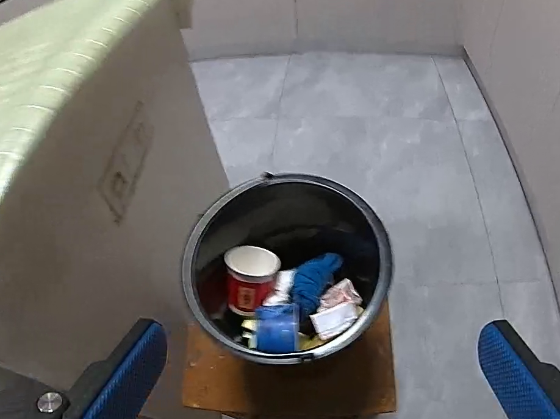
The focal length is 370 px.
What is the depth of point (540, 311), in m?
1.019
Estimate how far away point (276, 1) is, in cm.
161.0
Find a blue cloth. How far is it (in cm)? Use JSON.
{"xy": [315, 274], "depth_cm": 51.4}
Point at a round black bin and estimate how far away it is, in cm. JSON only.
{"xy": [302, 216], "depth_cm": 52.4}
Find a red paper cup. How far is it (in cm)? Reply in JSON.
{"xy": [251, 266], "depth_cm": 49.3}
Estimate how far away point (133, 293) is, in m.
0.528
